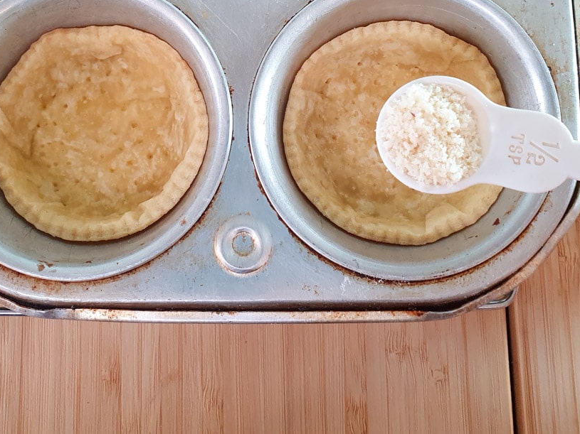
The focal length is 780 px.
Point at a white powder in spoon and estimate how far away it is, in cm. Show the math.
Position in the image: (432, 134)
Edges: (398, 94), (466, 177)
Span in pixels = √((466 - 398)² + (177 - 94)²) = 107 px
Physical span ≈ 2.1 cm
Depth = focal length · physical span / span in pixels = 780 · 2.1 / 107 = 15.3 cm
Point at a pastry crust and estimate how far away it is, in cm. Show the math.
Position in the image: (95, 131)
Edges: (1, 190), (191, 73)
Span in pixels = √((191 - 1)² + (190 - 73)²) = 223 px
Physical span ≈ 5.2 cm
Depth = focal length · physical span / span in pixels = 780 · 5.2 / 223 = 18.2 cm
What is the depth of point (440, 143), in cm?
15.3
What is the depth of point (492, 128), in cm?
15.2
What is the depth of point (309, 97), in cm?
18.1
